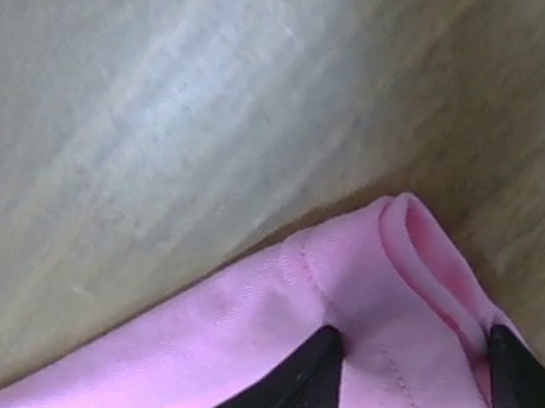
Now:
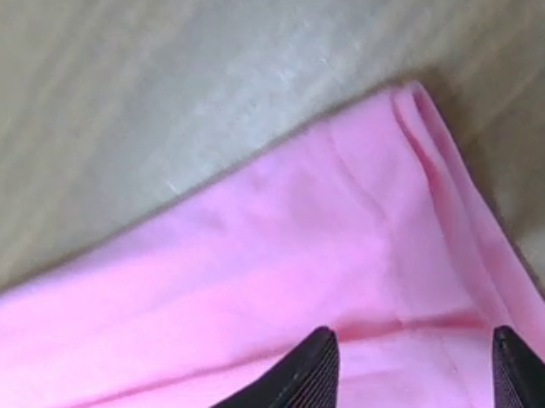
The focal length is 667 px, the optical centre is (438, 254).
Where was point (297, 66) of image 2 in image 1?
out of view
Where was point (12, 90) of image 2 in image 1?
out of view
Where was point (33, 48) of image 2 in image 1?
out of view
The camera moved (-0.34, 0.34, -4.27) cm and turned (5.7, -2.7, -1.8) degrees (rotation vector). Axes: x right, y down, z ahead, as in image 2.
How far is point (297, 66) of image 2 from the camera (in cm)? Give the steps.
Same point in image 1: out of view, so can't triangulate
Estimated depth ~ 15.8 cm
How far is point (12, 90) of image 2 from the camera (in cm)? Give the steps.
Same point in image 1: out of view, so can't triangulate
Estimated depth ~ 17.0 cm
